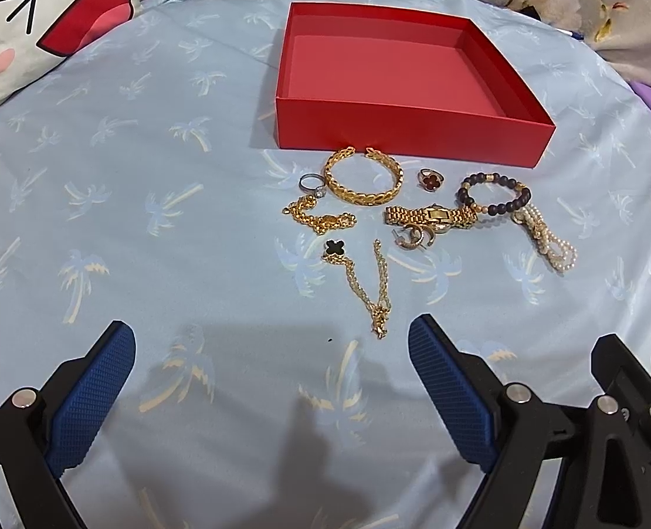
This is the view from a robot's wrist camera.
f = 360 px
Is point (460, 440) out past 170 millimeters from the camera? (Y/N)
N
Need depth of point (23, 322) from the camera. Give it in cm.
about 17.7 centimeters
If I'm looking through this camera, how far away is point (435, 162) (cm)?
about 28.3 centimeters
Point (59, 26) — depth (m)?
about 0.318 meters
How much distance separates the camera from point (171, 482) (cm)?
about 14.8 centimeters
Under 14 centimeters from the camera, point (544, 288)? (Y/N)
N
